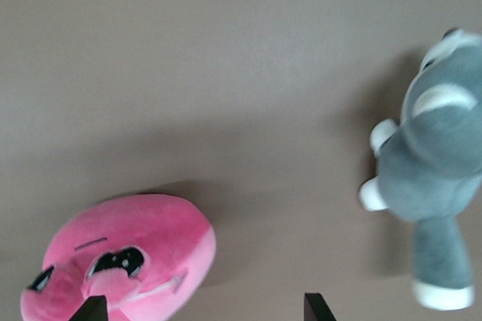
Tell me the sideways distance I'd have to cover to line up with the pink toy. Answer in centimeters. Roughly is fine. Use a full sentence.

Compared with the fingertips, the pink toy sits off to the side by 6 cm to the left.

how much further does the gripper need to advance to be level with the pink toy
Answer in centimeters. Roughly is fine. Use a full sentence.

The approach-axis offset between the TCP and the pink toy is 12 cm.

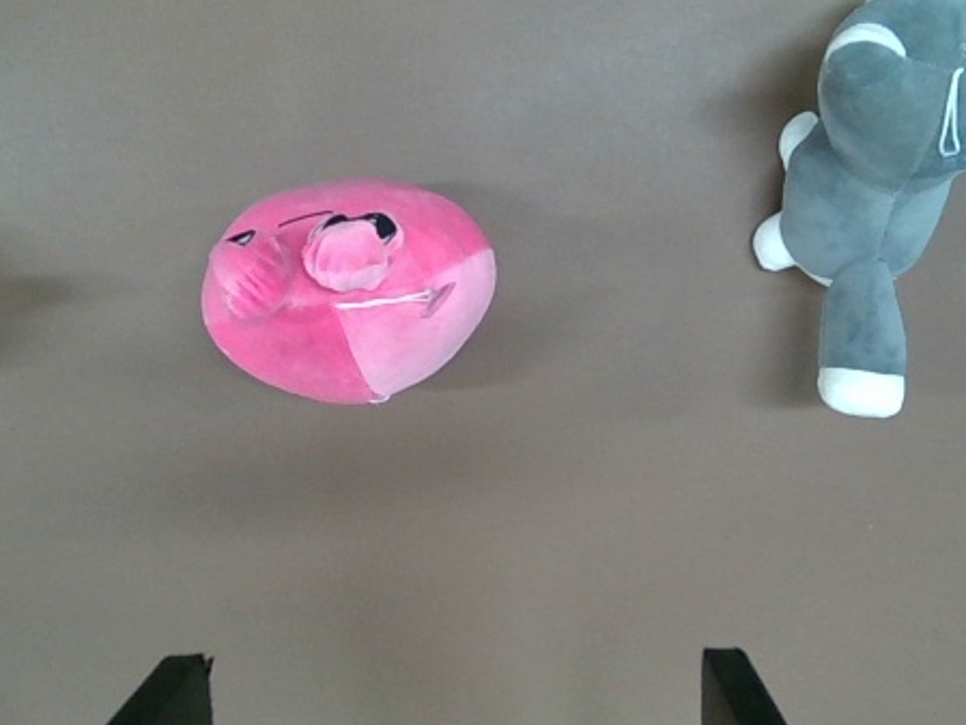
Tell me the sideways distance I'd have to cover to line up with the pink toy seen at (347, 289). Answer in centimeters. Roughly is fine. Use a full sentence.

Compared with the fingertips, the pink toy seen at (347, 289) sits off to the side by 8 cm to the left.

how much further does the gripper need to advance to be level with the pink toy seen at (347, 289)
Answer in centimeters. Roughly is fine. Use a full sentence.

The approach-axis offset between the TCP and the pink toy seen at (347, 289) is 29 cm.

